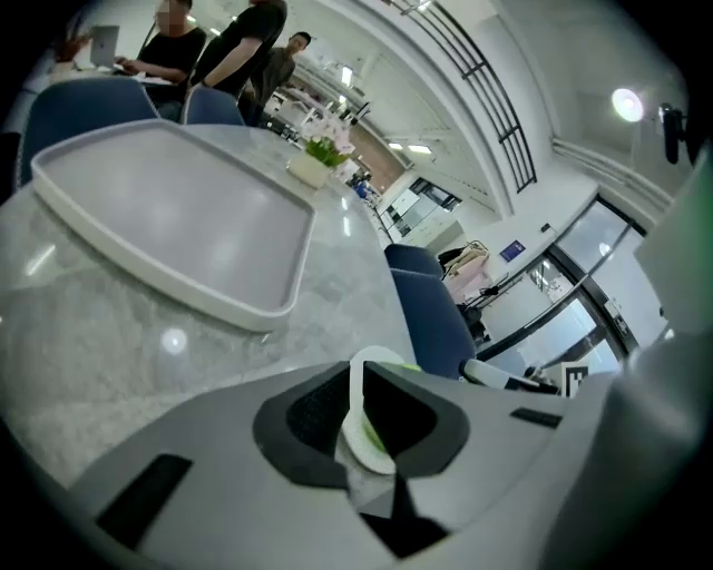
[request] Looking at this photo, what's the depth of the spot at pixel <384, 164>? (Unit: metres)
[reply] That's 5.10 metres.
[request] What is the distance between the camera and the spot at pixel <332, 135>? (Unit: metres)
[reply] Approximately 0.37 metres.
[request] Which is more close to camera, the spot at pixel <474, 219> or the spot at pixel <449, 208>?
[reply] The spot at pixel <474, 219> sits closer.
